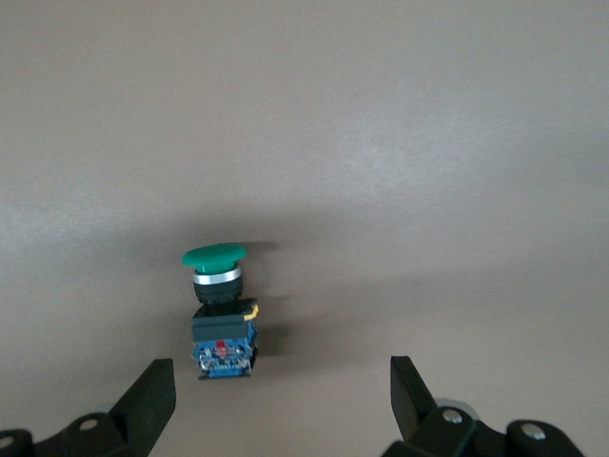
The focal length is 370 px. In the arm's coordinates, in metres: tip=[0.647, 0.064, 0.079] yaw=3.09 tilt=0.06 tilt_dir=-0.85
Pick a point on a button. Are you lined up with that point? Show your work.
Button: pixel (220, 310)
Where the gripper would land: (295, 308)
Gap right in the image ≈ -0.043 m
Gap up in the image ≈ 0.006 m
Image right, in the arm's axes = (cos(yaw), sin(yaw)) = (cos(3.09), sin(3.09)) = (-0.999, 0.052)
Image up, in the arm's axes = (-sin(yaw), cos(yaw)) = (-0.052, -0.999)
Move = gap right * image right + gap up * image up = -0.043 * (-0.999, 0.052) + 0.006 * (-0.052, -0.999) = (0.043, -0.008) m
Target = tip + move = (0.647, 0.064) + (0.043, -0.008) = (0.690, 0.056) m
Distance to move = sqrt(0.043^2 + (-0.008)^2) = 0.044 m
Lined up (within 0.02 m)? 0.044 >= 0.02, so no
